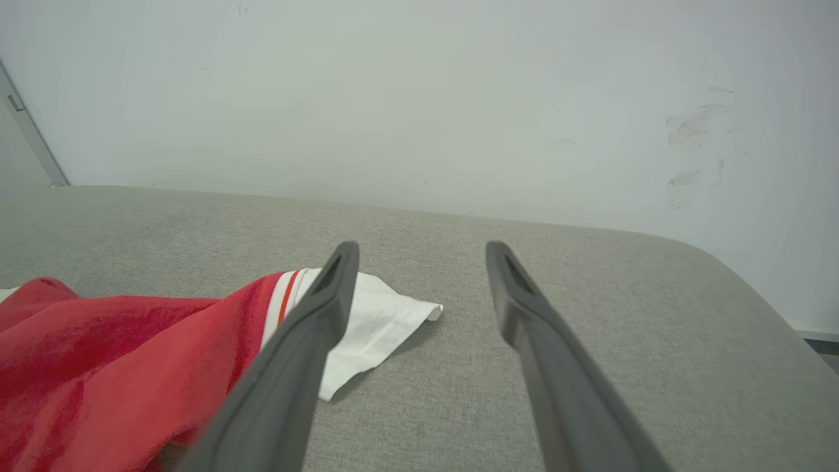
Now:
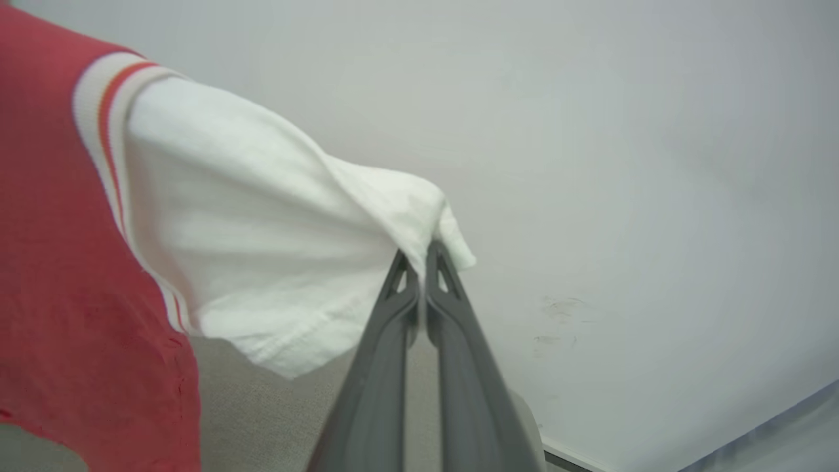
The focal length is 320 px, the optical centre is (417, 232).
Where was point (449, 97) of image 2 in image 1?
out of view
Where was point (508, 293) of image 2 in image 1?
[620, 134]
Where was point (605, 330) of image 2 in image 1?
[758, 137]
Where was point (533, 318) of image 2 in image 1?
[659, 156]
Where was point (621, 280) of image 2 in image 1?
[762, 57]
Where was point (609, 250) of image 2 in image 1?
[736, 19]
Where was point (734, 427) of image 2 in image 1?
out of view
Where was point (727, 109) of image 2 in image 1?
out of view
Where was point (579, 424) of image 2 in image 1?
[749, 281]
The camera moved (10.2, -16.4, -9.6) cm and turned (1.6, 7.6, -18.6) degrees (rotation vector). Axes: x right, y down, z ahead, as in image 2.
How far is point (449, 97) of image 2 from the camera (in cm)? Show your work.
Match in image 1: out of view, so can't triangulate
Estimated depth: about 51.3 cm
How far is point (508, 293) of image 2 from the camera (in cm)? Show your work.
Match in image 1: (620, 134)
Lens distortion: small
Corrected for the turn = (620, 134) rotated by (-1.6, -7.6, 18.6) degrees = (582, 208)
Disparity in y = 208 - 293 = -85 px
Pixels from centre = 208 - 232 = -24 px
Depth = (focal length * move down - pixels from centre * move ahead) / disparity = (320 * (-16.4) - (-24) * (-9.6)) / (-85) = (-5248 - 230.4) / (-85) = -5478.4 / (-85) = 64.5 cm
